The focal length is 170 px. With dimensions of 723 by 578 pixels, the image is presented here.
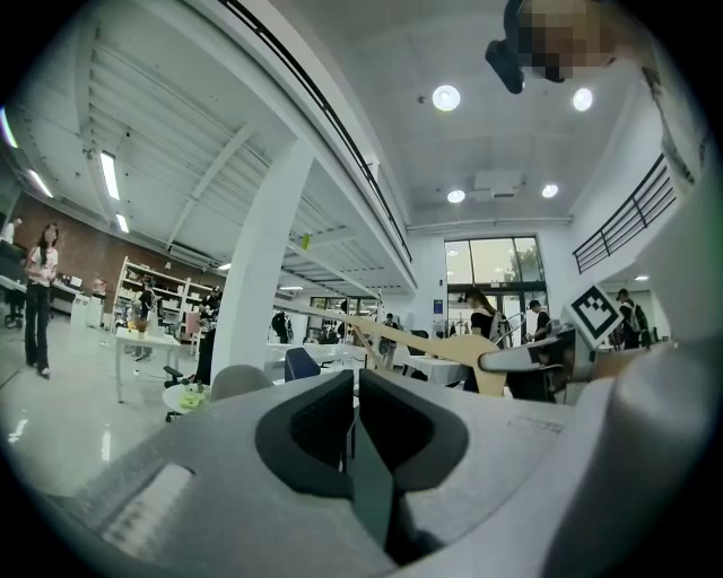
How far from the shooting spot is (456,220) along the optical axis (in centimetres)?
516.4

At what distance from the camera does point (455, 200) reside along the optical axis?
4430 millimetres

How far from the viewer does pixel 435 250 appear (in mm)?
5658

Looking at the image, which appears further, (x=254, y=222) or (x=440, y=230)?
(x=440, y=230)

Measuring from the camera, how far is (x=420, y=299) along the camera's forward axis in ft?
17.922

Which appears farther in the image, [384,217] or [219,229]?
[219,229]

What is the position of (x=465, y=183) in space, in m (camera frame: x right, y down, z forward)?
(3.350, -3.262, 4.348)

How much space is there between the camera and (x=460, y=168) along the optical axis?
12.913 ft

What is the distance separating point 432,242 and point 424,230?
1.651 feet

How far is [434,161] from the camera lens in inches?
155.33

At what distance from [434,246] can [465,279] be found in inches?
62.79

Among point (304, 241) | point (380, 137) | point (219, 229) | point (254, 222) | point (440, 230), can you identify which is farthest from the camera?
point (440, 230)

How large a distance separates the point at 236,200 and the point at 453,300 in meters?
6.139

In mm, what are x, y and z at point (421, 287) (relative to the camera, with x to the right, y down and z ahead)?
(2114, 7, 5540)

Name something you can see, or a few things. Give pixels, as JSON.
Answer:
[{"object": "hanger", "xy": [452, 351]}]

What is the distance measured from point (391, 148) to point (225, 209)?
4.096 metres

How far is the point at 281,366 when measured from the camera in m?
1.049

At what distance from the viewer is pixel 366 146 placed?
311.7 cm
